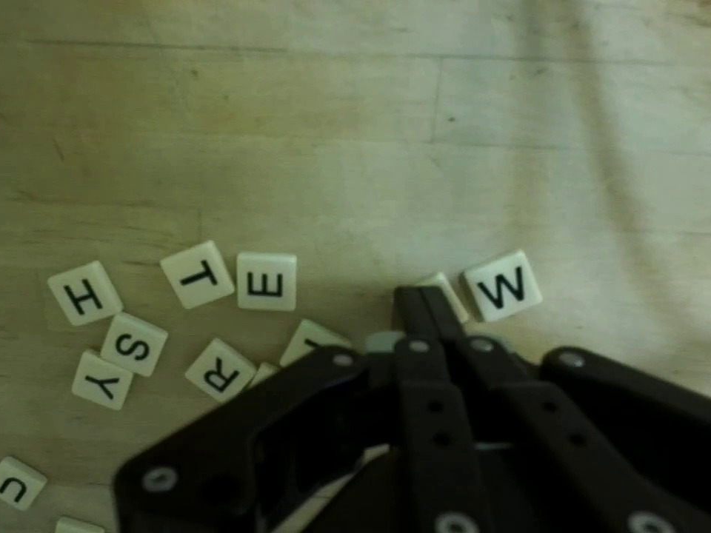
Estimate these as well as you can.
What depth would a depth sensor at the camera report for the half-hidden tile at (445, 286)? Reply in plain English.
It's about 6.9 inches away.
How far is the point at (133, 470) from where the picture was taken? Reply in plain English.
Maybe 3.3 inches.
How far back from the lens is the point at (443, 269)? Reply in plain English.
It's roughly 6.8 inches from the lens.
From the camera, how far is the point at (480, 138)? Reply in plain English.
Roughly 6.2 inches.
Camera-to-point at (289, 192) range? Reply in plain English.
Close to 6.4 inches.
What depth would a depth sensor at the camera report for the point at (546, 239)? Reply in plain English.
I'd say 6.6 inches.
